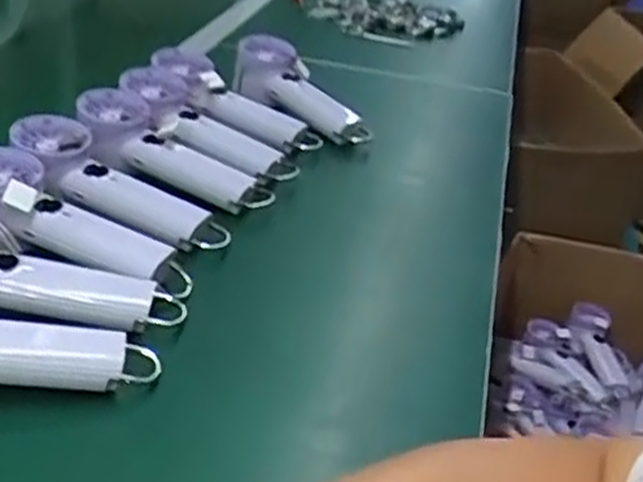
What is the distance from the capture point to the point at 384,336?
704 millimetres

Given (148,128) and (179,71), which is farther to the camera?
(179,71)

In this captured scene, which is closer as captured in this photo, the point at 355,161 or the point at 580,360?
the point at 355,161

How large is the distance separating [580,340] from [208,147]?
883 mm

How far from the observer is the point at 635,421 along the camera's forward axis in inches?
50.30

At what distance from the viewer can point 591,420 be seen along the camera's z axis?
123.3cm

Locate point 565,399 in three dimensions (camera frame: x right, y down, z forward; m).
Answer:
(0.391, 0.255, 1.267)

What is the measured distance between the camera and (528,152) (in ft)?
5.932

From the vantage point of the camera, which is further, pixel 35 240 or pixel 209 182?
pixel 209 182

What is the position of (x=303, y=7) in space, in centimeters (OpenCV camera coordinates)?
(-2.9, -38.6, 128.3)

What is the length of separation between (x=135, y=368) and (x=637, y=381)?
1094mm

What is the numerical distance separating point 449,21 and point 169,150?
0.672 m

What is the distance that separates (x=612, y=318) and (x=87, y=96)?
1.025 m

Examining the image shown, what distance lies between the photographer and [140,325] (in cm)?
51.0

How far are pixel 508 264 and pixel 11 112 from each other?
1.104 metres

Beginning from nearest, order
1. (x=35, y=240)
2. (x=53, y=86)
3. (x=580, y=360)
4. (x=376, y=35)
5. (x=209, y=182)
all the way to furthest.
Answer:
1. (x=35, y=240)
2. (x=209, y=182)
3. (x=376, y=35)
4. (x=580, y=360)
5. (x=53, y=86)

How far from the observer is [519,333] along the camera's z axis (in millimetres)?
1424

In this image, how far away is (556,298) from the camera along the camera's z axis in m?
1.371

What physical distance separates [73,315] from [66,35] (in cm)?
123.9

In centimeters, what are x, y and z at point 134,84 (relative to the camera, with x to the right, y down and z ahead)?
(-18.3, -15.2, 75.2)

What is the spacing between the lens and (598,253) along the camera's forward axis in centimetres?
129.9

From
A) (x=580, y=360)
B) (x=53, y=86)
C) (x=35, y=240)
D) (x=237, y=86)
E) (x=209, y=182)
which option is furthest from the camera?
(x=53, y=86)

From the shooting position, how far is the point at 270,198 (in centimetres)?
67.2
